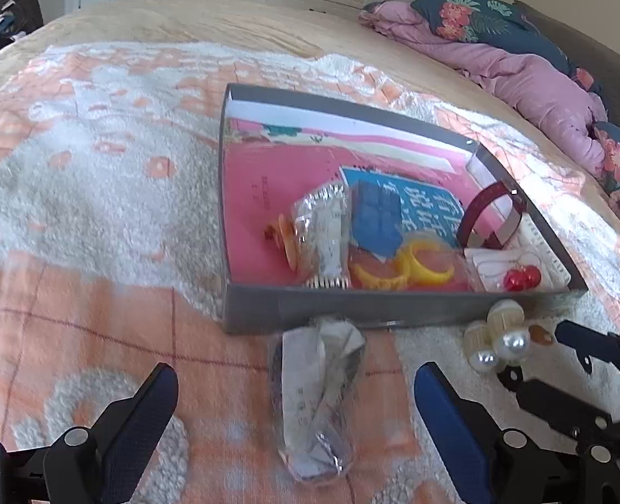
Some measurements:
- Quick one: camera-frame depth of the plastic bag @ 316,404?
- roughly 119 mm
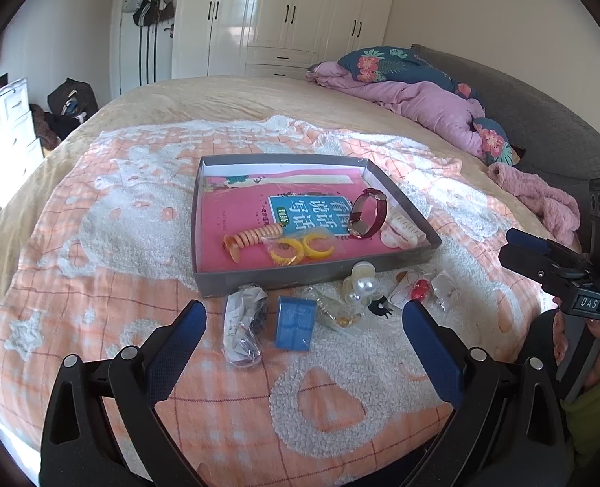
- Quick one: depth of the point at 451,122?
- roughly 878 mm
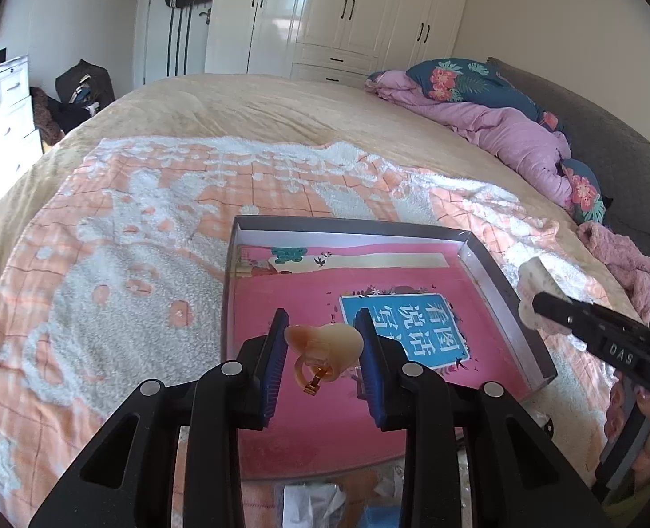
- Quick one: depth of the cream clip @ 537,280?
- roughly 179 mm
